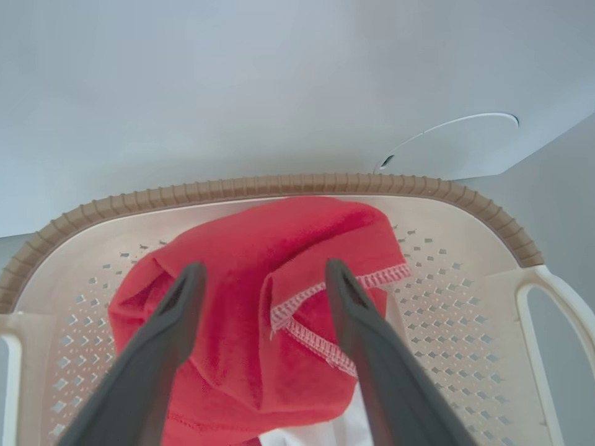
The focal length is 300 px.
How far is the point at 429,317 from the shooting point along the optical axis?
227mm

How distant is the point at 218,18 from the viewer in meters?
0.143

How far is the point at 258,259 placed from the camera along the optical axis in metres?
0.149

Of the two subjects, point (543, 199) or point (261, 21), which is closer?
point (261, 21)

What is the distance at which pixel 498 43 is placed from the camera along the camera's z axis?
0.528ft

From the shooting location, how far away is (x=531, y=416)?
0.157 meters

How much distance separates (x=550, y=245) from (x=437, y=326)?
28.3 cm

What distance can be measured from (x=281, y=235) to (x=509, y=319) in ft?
0.467

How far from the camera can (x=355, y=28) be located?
0.152 meters

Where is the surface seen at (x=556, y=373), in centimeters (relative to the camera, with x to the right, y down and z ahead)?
(30.1, 17.5, 34.4)

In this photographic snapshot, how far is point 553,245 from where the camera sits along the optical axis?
0.392 m

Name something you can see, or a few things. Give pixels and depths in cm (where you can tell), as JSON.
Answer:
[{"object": "clothes", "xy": [245, 248], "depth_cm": 14.7}, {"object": "basket", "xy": [276, 184]}]

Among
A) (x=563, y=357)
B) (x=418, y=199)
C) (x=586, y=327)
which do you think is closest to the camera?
(x=586, y=327)

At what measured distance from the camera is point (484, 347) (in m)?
0.188

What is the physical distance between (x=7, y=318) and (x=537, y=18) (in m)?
0.319

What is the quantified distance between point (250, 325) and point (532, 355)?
15.4 cm

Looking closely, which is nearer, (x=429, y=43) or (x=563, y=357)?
(x=429, y=43)

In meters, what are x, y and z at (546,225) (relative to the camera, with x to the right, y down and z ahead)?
(0.320, 0.003, 0.397)
